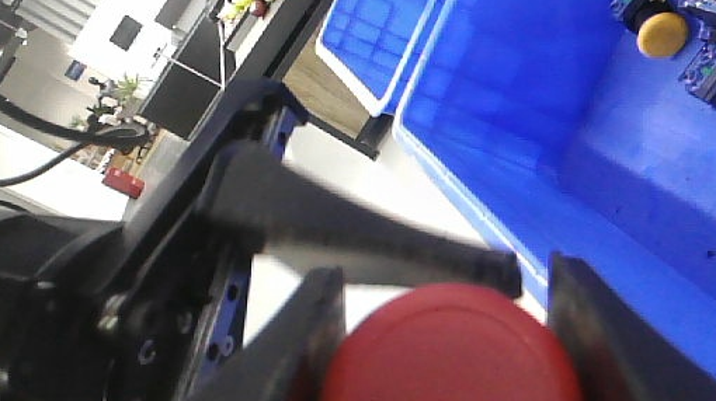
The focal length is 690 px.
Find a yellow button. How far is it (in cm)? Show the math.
Position in the image: (661, 32)
Edges: (638, 35), (688, 35)
Apparent size = 688 - 638 = 50 px
True size ≈ 3.7 cm
Distance = focal length × true size / apparent size = 690 × 3.7 / 50 = 51.1 cm
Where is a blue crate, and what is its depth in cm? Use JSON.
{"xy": [579, 145], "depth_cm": 60.3}
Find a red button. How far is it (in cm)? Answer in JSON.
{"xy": [452, 397], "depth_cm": 8.7}
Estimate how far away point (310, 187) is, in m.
0.173
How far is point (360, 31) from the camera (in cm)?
99.7
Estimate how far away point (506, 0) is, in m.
0.565
